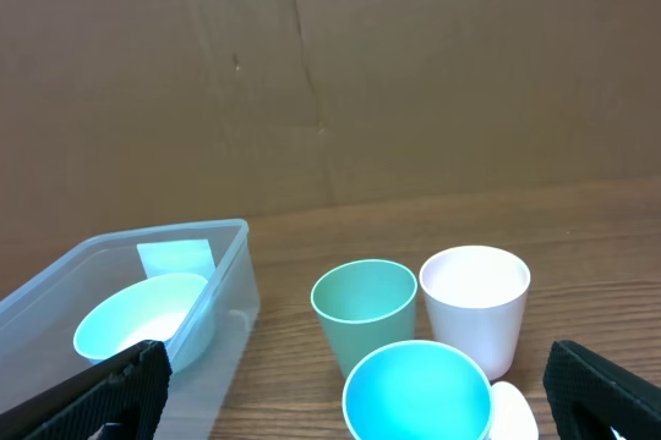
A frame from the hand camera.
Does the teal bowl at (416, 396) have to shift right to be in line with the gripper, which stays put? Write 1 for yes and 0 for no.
0

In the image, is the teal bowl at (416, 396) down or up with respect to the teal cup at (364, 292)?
Down

